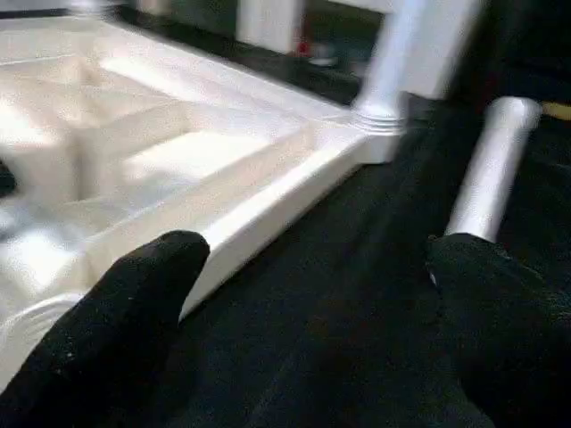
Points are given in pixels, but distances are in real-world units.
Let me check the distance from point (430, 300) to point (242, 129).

Roughly 28 cm.

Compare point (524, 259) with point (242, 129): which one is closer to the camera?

Point (524, 259).

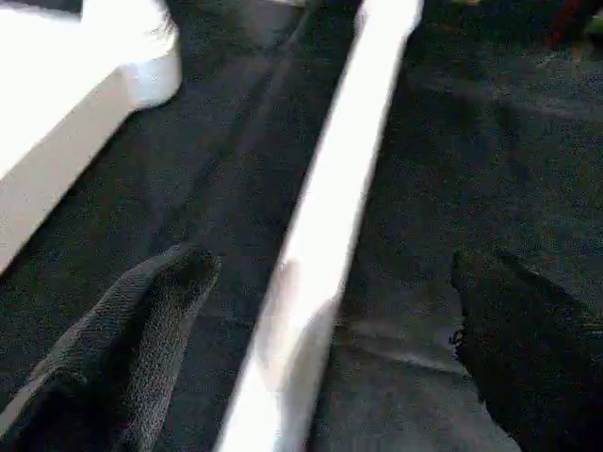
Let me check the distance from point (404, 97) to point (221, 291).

Roughly 24 cm.

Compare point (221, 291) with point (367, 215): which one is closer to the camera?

Point (221, 291).

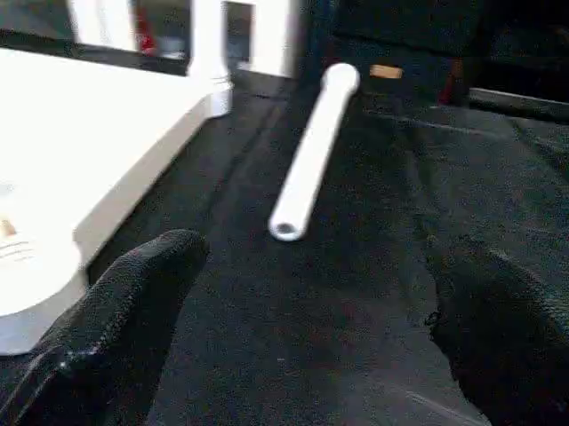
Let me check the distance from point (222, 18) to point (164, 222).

Roughly 29 cm.

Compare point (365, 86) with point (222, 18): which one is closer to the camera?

Point (222, 18).

